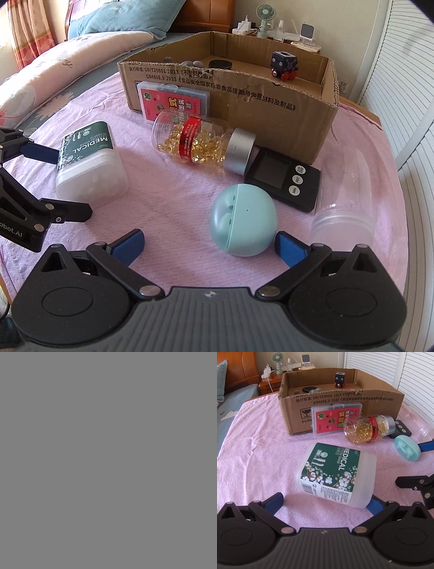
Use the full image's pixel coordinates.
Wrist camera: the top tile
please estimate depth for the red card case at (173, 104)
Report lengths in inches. 7.9 in
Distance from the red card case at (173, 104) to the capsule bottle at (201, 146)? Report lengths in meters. 0.069 m
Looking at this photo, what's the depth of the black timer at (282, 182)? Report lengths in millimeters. 176 mm
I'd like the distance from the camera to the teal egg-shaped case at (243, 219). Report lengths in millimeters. 130 mm
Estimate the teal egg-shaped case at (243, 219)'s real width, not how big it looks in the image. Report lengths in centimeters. 4.8 cm
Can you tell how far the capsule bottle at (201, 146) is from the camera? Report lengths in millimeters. 169 mm
